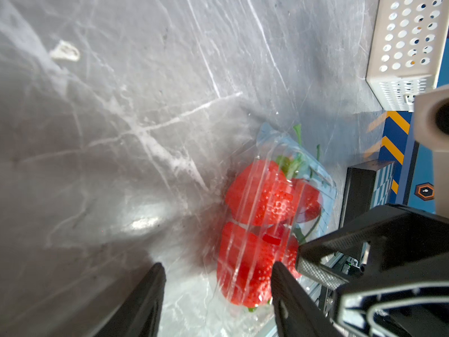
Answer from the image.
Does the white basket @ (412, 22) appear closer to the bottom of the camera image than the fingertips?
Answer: no
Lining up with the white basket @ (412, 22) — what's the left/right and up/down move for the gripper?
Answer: right: 28.1 centimeters, up: 13.8 centimeters
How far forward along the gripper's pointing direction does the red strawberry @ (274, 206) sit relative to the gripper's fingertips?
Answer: 3.1 centimeters
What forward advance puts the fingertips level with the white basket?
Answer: 26.9 centimeters
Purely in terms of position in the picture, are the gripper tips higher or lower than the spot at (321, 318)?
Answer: higher
